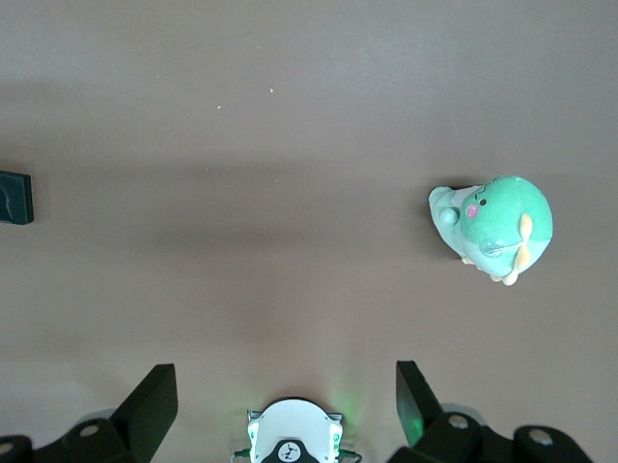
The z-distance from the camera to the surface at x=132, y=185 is 23.7 inches.
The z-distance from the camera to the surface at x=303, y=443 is 25.6 inches.
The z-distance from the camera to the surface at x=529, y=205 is 16.5 inches.
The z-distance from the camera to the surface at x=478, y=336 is 26.5 inches.
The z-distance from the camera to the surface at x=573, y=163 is 22.4 inches.
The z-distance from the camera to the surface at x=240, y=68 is 21.3 inches.
